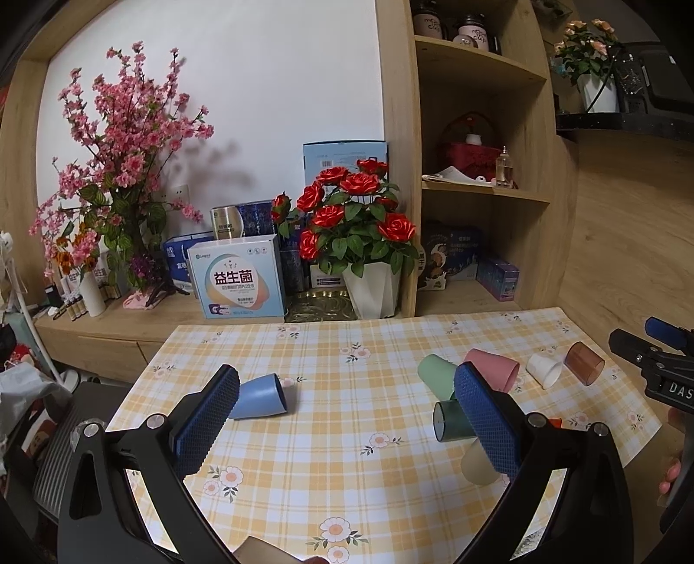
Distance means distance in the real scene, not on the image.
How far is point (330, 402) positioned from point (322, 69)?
101.8cm

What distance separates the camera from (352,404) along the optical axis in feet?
1.465

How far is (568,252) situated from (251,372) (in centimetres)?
96.1

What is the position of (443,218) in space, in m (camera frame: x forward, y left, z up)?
(0.930, -0.365, 0.263)

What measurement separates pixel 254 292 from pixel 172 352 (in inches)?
11.75

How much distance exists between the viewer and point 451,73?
583 millimetres

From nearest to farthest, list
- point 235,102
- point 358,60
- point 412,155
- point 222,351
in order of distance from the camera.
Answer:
1. point 412,155
2. point 222,351
3. point 358,60
4. point 235,102

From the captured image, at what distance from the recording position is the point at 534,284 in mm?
685

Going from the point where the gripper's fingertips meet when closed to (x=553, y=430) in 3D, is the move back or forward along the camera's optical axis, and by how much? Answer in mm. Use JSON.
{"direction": "back", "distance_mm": 75}

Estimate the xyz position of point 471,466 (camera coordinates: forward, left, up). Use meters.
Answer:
(0.284, -0.177, -0.251)

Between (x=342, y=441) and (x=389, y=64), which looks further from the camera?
(x=389, y=64)

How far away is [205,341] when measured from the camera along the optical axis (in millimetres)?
624

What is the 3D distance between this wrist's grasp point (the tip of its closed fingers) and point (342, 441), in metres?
0.321

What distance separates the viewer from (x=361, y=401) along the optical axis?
454 mm

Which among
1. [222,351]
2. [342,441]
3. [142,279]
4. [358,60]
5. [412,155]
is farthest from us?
[142,279]

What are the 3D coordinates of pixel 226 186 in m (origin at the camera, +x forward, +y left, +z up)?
(0.888, 0.448, 0.386)

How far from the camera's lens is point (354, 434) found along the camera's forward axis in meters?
0.387

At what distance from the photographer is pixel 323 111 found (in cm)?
78.3

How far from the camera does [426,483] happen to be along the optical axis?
0.961 feet

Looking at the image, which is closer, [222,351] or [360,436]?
[360,436]

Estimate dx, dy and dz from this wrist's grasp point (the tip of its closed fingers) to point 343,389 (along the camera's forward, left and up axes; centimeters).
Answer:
(35.2, 0.4, -15.6)

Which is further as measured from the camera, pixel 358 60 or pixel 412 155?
pixel 358 60

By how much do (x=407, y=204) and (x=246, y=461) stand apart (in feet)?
2.082

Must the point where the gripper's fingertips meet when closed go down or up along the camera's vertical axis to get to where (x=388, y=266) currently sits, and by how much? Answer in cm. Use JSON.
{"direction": "up", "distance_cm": 8.8}

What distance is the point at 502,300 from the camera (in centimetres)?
80.7

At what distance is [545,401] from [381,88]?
3.389ft

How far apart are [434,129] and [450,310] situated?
2.042ft
